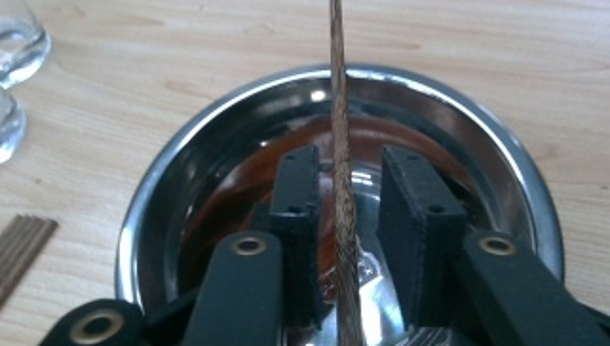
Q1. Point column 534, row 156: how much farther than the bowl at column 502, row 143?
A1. 5.2 cm

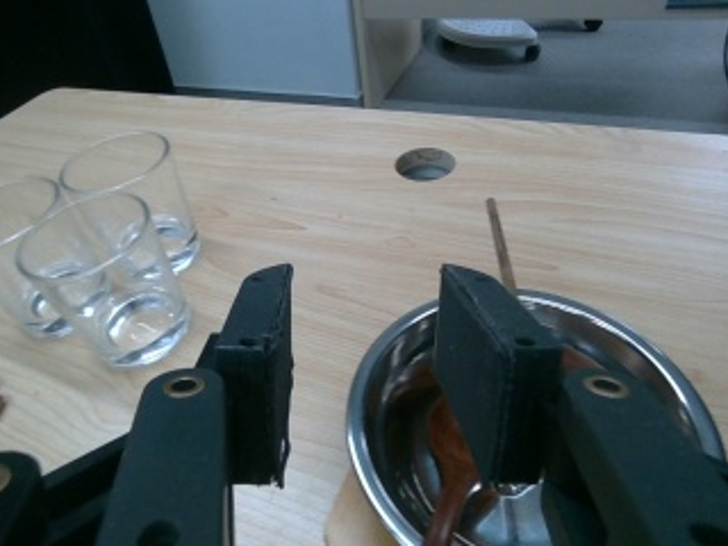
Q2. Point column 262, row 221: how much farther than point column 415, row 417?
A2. 15.3 cm

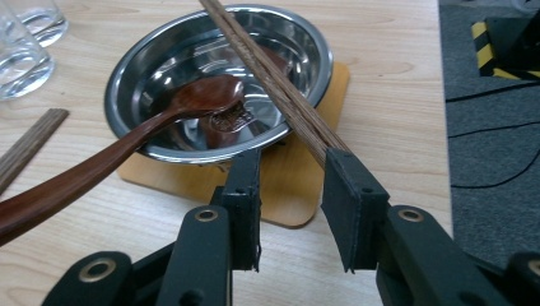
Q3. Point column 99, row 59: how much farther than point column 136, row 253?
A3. 11.3 cm

